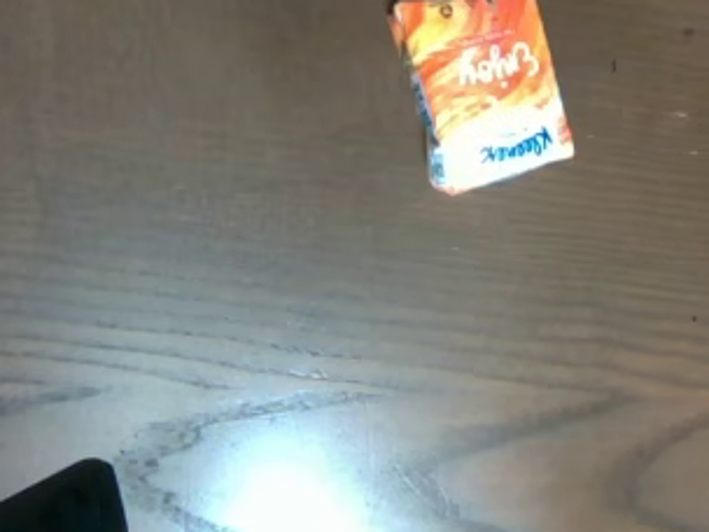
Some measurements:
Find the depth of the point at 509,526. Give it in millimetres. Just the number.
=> 332
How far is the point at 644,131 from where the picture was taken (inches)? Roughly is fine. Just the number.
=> 12
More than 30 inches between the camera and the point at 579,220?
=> no
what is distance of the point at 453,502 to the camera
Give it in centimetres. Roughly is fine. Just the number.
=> 33
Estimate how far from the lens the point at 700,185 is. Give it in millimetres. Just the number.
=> 317
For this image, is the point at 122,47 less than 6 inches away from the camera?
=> no
